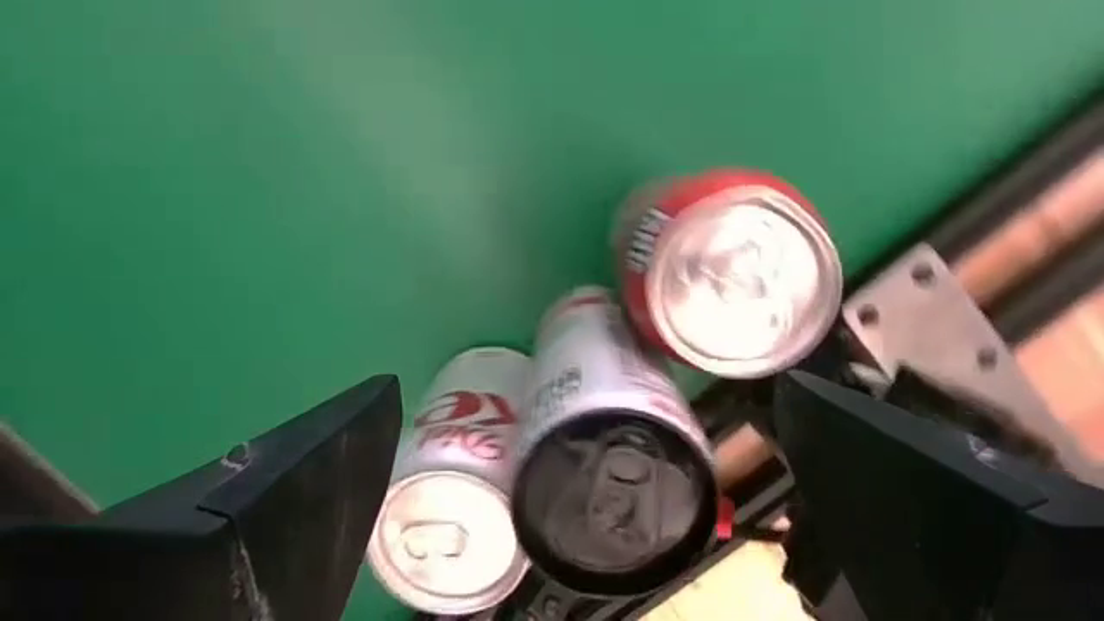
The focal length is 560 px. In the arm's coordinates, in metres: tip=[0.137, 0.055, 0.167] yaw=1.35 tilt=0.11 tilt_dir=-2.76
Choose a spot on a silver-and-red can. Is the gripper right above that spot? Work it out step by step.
Silver-and-red can: at (730, 269)
Where the gripper would land: (597, 252)
Error right in the picture: about 0.038 m
Error up in the picture: about 0.015 m (measured in the arm's xy plane; from this camera angle, the point appears below the landing spot)
Picture right, in the arm's axes = (cos(yaw), sin(yaw)) = (cos(1.35), sin(1.35)) = (0.219, 0.976)
Picture up, in the arm's axes = (-sin(yaw), cos(yaw)) = (-0.976, 0.219)
Move = error right * picture right + error up * picture up = 0.038 * (0.219, 0.976) + 0.015 * (-0.976, 0.219) = (-0.006, 0.040) m
New position = tip + move = (0.137, 0.055) + (-0.006, 0.040) = (0.131, 0.095) m
Distance to move = sqrt((-0.006)^2 + 0.040^2) = 0.040 m
Lined up (within 0.02 m)? 0.040 >= 0.02, so no
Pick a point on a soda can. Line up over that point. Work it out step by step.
Soda can: at (445, 558)
Where the gripper would land: (597, 252)
Error right in the picture: about -0.052 m
Error up in the picture: about -0.088 m
Picture right, in the arm's axes = (cos(yaw), sin(yaw)) = (cos(1.35), sin(1.35)) = (0.219, 0.976)
Picture up, in the arm's axes = (-sin(yaw), cos(yaw)) = (-0.976, 0.219)
Move = error right * picture right + error up * picture up = -0.052 * (0.219, 0.976) + (-0.088) * (-0.976, 0.219) = (0.074, -0.070) m
New position = tip + move = (0.137, 0.055) + (0.074, -0.070) = (0.211, -0.015) m
Distance to move = sqrt(0.074^2 + (-0.070)^2) = 0.102 m
Lined up before the move (within 0.02 m)? 0.102 >= 0.02, so no
